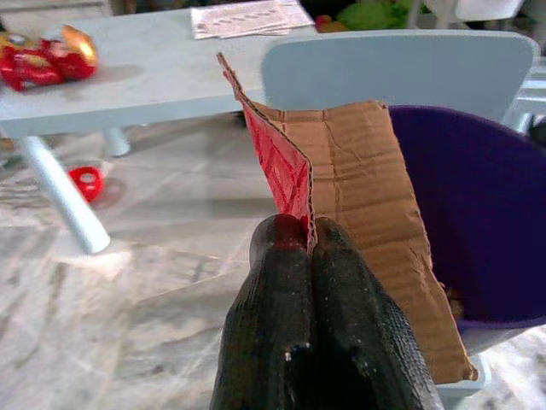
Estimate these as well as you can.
Report the depth value at the spot at pixel x=318, y=244. I need it in centimeters. No need to be exact. Number only.

8

How far is the spot at pixel x=402, y=177 from where the picture was taken, in centimeters? No need to be exact. Number only.

14

At what distance from the camera does the spot at pixel x=126, y=250 appear, in centimeters? No need to be exact. Number only.

101

How far back from the lens is the spot at pixel x=532, y=320, in centimeters? No need to be exact. Number only.

28

